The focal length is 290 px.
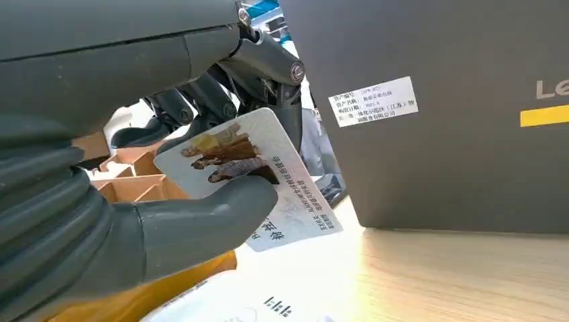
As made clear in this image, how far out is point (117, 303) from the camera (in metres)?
0.216

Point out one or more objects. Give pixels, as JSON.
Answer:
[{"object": "card", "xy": [288, 191]}]
